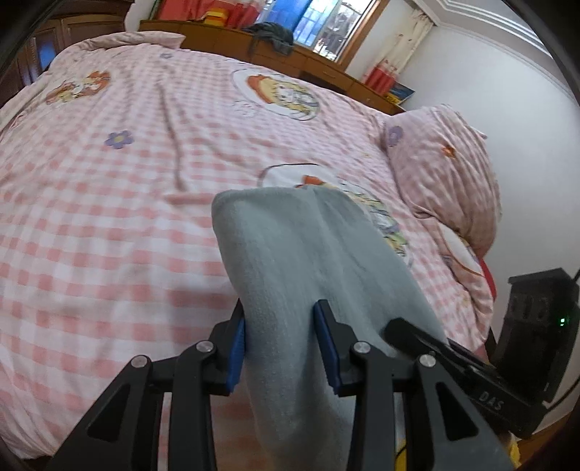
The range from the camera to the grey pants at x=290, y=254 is 5.3 inches.
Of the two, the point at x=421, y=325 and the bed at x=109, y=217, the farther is the bed at x=109, y=217.
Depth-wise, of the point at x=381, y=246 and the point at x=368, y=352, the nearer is the point at x=368, y=352.
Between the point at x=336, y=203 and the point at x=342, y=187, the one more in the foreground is the point at x=336, y=203.
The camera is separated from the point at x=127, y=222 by 7.9 inches.
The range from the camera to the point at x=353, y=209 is 7.9 inches.
